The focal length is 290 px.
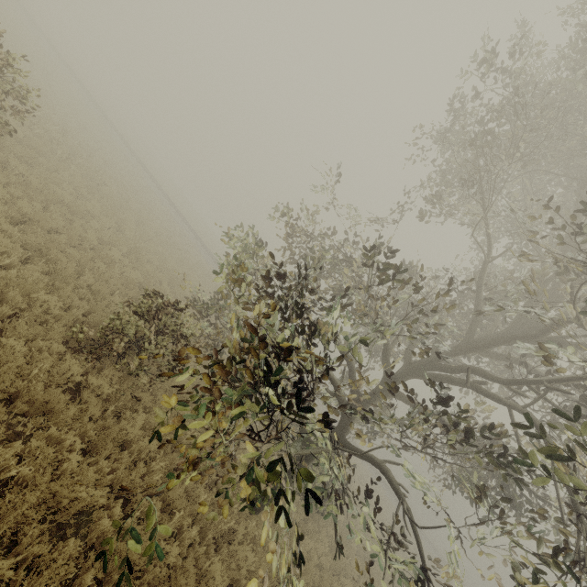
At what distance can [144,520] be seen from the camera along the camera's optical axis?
240 inches

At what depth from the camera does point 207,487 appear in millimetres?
7922

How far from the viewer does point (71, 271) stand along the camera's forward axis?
27.3 feet

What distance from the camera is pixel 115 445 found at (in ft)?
21.3

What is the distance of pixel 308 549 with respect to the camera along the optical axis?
34.6ft

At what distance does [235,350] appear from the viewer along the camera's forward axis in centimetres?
407

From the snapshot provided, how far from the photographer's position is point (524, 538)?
437cm

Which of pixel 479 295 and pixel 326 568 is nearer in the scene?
pixel 479 295

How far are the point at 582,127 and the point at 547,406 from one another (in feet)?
27.2

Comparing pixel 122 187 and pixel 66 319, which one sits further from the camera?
pixel 122 187

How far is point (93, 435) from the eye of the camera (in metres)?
5.79

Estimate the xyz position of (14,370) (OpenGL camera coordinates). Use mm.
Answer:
(-4966, -1362, -5219)

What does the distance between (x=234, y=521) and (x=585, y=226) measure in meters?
9.64

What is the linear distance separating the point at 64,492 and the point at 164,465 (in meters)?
2.48

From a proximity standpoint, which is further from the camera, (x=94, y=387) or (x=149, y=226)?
(x=149, y=226)

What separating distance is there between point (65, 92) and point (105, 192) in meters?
16.1

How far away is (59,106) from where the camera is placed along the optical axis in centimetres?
1884

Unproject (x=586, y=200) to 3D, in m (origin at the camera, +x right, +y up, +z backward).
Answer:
(9.20, 2.92, -9.21)

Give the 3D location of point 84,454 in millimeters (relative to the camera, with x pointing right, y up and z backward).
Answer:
(-4199, -3239, -5906)

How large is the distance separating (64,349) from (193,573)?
18.2ft

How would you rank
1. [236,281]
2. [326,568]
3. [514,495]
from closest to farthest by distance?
[236,281], [514,495], [326,568]

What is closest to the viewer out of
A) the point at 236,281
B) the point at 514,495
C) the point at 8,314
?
the point at 236,281
